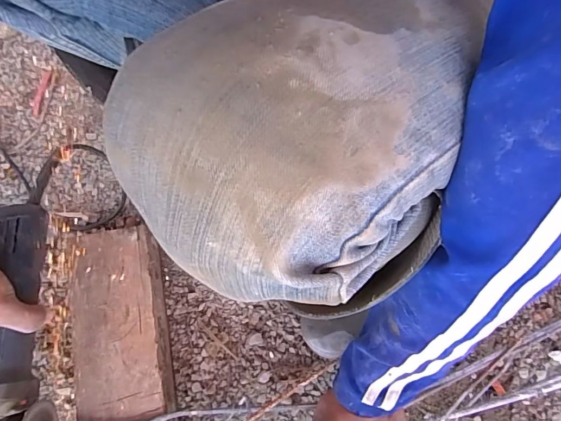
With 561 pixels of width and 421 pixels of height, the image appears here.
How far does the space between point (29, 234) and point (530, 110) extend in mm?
464

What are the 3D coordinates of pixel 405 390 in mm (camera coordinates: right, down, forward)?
(114, 165, 346)

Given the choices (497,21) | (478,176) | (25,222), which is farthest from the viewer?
(25,222)

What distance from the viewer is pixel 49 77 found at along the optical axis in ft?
2.17

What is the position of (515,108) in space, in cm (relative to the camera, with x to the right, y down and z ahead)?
(9.8, -4.2, 16.8)

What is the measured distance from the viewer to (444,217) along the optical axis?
230 millimetres

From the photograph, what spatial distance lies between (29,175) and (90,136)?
0.10 metres

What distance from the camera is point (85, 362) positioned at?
1.485ft

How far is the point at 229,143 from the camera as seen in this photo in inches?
5.54

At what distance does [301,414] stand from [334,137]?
0.42 meters

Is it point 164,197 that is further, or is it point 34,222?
point 34,222

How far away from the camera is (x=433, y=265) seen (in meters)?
0.25

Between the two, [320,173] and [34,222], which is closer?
[320,173]

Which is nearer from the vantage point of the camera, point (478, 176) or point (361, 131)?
point (361, 131)

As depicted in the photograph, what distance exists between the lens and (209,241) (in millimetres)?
158

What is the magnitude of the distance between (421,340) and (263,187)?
0.666 ft

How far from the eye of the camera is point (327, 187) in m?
0.15

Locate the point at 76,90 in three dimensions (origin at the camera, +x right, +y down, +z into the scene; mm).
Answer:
(-304, -175, 651)

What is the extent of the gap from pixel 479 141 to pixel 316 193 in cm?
9.4

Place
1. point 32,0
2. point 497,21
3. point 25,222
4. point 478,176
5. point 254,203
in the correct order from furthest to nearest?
1. point 25,222
2. point 32,0
3. point 478,176
4. point 497,21
5. point 254,203

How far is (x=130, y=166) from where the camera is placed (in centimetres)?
15.9

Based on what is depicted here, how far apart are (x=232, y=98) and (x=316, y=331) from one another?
36.3 cm

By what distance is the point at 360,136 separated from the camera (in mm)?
156
